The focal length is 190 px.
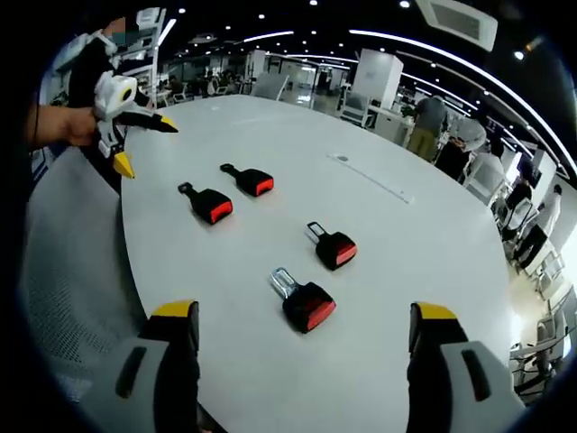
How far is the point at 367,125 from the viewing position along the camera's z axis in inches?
110.41

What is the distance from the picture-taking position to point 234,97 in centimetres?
142.5

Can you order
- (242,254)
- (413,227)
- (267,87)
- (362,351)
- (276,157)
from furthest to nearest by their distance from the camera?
(267,87)
(276,157)
(413,227)
(242,254)
(362,351)

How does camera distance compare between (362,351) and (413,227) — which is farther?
(413,227)

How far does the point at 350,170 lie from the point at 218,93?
5437 mm

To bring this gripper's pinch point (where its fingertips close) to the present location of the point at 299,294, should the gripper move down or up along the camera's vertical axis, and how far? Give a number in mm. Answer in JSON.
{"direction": "down", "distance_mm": 23}

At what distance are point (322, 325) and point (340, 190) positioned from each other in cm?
30.7

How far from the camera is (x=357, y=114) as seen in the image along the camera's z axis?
2.585m

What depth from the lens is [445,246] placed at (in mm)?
350

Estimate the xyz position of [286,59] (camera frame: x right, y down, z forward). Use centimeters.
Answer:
(-29.7, -515.0, 451.7)

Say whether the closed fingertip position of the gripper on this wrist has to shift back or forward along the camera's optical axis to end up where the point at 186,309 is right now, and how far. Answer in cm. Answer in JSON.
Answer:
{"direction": "back", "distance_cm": 4.4}

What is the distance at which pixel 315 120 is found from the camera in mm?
955

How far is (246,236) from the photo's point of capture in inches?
11.46

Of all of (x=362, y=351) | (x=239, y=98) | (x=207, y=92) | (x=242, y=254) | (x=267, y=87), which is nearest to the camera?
(x=362, y=351)

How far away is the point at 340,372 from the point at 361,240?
22.2cm

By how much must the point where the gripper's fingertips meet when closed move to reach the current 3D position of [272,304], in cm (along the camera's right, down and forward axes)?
(-3.2, 4.2, 9.3)

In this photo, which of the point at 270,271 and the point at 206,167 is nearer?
the point at 270,271

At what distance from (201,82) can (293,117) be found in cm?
497.4

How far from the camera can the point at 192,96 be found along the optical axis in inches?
150.61

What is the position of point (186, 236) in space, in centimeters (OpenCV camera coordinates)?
(-17.5, 2.6, 27.0)

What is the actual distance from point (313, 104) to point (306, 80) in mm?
1267

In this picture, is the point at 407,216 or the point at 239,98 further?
the point at 239,98

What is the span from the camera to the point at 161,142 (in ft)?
1.764

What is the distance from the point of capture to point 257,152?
526 millimetres

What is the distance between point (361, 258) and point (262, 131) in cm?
61.9

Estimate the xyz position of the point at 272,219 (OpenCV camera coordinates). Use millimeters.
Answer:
(-39, -1, 327)

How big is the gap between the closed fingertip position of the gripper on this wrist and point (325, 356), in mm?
112
